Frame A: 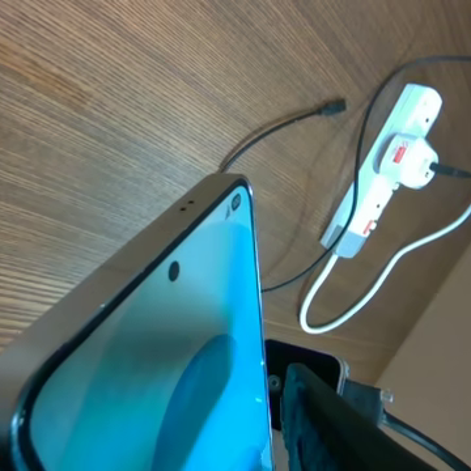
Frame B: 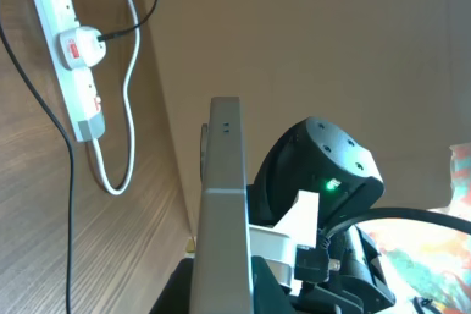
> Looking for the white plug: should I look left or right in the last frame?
left
